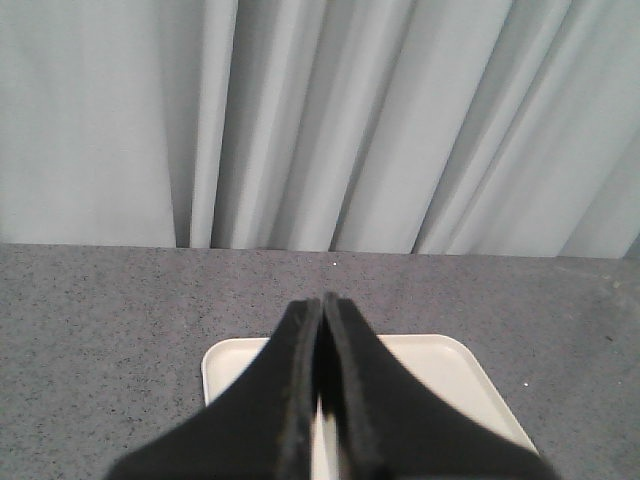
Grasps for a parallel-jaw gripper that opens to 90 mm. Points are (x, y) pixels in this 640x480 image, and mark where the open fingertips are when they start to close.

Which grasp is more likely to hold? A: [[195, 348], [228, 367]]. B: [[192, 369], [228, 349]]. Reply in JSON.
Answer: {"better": "A", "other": "finger_hits_object"}

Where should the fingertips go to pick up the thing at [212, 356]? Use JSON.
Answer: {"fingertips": [[199, 351], [223, 366]]}

